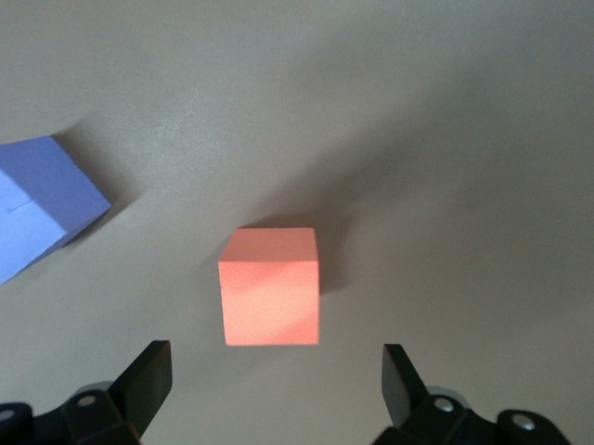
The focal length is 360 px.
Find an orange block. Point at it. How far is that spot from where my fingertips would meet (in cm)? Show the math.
Where the fingertips would meet: at (277, 362), depth ≈ 16.4 cm
Orange block: at (269, 273), depth ≈ 21.0 cm
Ahead = object depth - fingertip depth = 21.0 - 16.4 = 4.6 cm
Right of the fingertips ≈ -0.7 cm
Down from the fingertips ≈ -3.5 cm
Straight-line distance = sqrt(ahead^2 + right^2 + down^2) = sqrt(4.6^2 + (-0.7)^2 + (-3.5)^2) = 5.8 cm
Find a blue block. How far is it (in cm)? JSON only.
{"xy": [50, 201], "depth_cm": 21.0}
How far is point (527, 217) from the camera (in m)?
0.269
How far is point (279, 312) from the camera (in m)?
0.219
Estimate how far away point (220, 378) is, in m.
0.314
